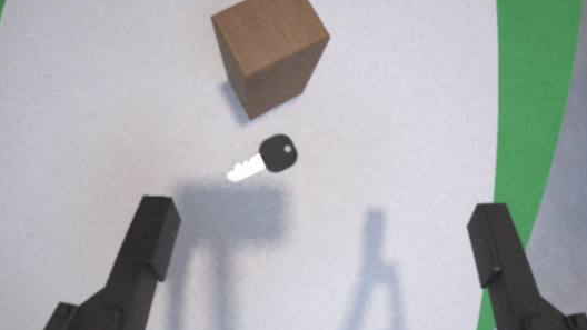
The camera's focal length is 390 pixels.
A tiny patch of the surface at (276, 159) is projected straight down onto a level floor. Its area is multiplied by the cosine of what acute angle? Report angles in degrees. 0
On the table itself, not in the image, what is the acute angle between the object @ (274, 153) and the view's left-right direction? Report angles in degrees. 25
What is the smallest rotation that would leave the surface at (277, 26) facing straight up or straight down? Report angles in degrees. 0
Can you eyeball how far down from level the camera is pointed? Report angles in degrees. 84
